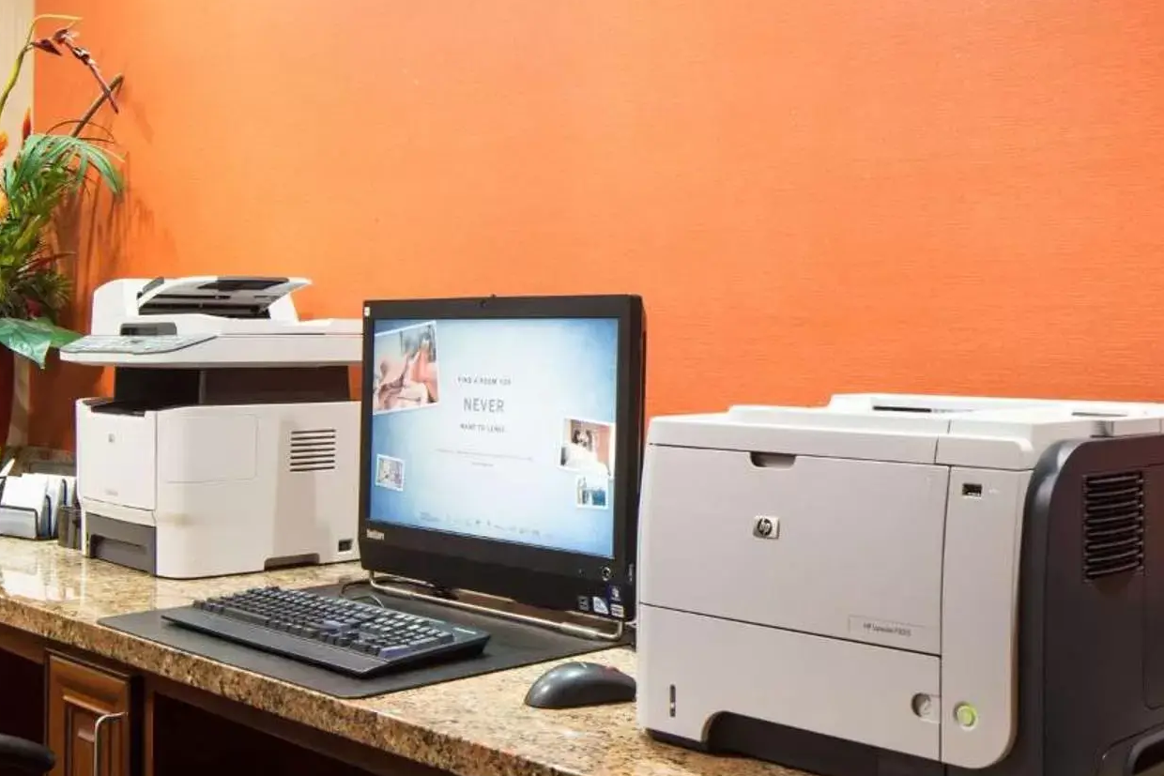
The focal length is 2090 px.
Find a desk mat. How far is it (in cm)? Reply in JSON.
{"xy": [344, 686], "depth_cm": 223.9}
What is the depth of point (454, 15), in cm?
301.3
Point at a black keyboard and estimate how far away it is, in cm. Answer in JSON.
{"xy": [328, 631], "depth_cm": 239.9}
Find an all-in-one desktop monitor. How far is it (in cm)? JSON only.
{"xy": [507, 448], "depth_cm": 256.9}
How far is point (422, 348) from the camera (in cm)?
268.7
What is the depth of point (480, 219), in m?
2.990
